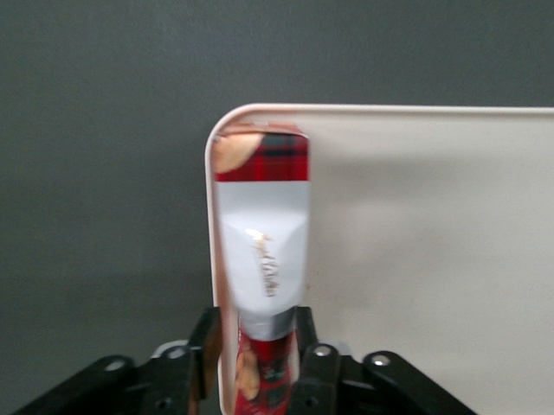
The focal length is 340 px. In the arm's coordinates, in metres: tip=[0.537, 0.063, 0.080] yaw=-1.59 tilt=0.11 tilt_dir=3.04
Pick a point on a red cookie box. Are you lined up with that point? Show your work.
Red cookie box: pixel (262, 225)
Where the gripper would land: (254, 319)
Offset right in the picture: about 0.005 m
Offset up in the picture: about 0.049 m
Picture right, in the arm's axes = (cos(yaw), sin(yaw)) = (cos(-1.59), sin(-1.59)) = (-0.019, -1.000)
Picture up, in the arm's axes = (-sin(yaw), cos(yaw)) = (1.000, -0.019)
Move = offset right * picture right + offset up * picture up = 0.005 * (-0.019, -1.000) + 0.049 * (1.000, -0.019) = (0.049, -0.006) m
New position = tip + move = (0.537, 0.063) + (0.049, -0.006) = (0.586, 0.057) m
Distance to move = sqrt(0.049^2 + (-0.006)^2) = 0.049 m
Lined up (within 0.02 m)? 0.049 >= 0.02, so no
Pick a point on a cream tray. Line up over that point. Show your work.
Cream tray: pixel (432, 259)
Where the gripper would land: (254, 319)
Offset right in the picture: about 0.104 m
Offset up in the picture: about 0.011 m
Picture right, in the arm's axes = (cos(yaw), sin(yaw)) = (cos(-1.59), sin(-1.59)) = (-0.019, -1.000)
Picture up, in the arm's axes = (-sin(yaw), cos(yaw)) = (1.000, -0.019)
Move = offset right * picture right + offset up * picture up = 0.104 * (-0.019, -1.000) + 0.011 * (1.000, -0.019) = (0.009, -0.104) m
New position = tip + move = (0.537, 0.063) + (0.009, -0.104) = (0.546, -0.041) m
Distance to move = sqrt(0.009^2 + (-0.104)^2) = 0.104 m
Lined up already (within 0.02 m)? 0.104 >= 0.02, so no
